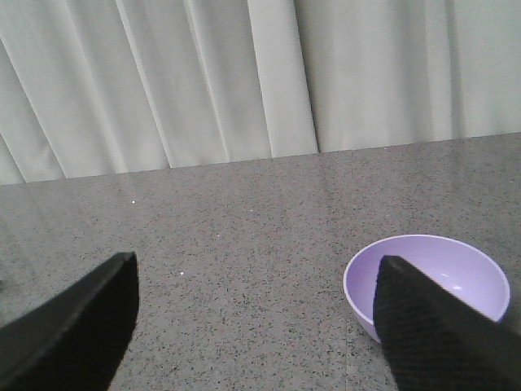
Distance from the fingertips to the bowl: 34 centimetres.
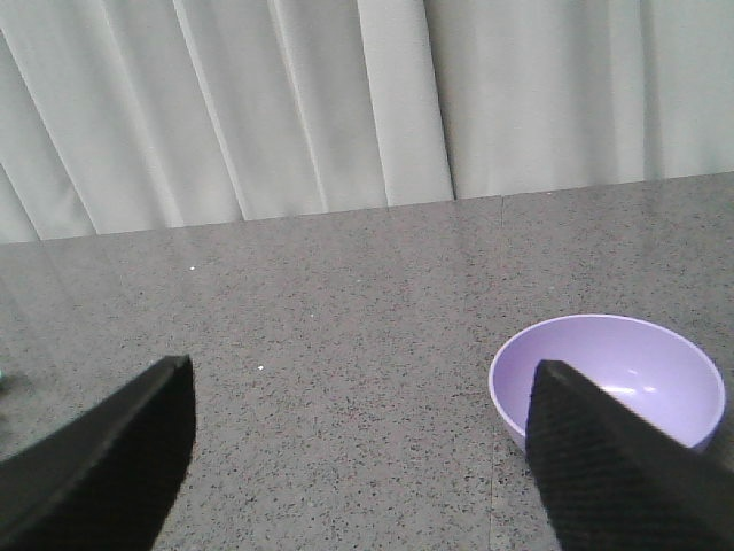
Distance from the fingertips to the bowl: 34 centimetres.
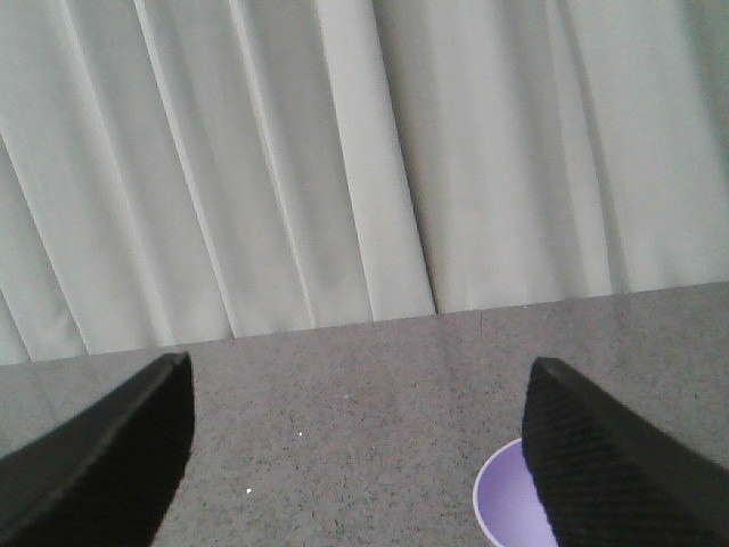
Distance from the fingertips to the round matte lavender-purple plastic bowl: 34 centimetres.
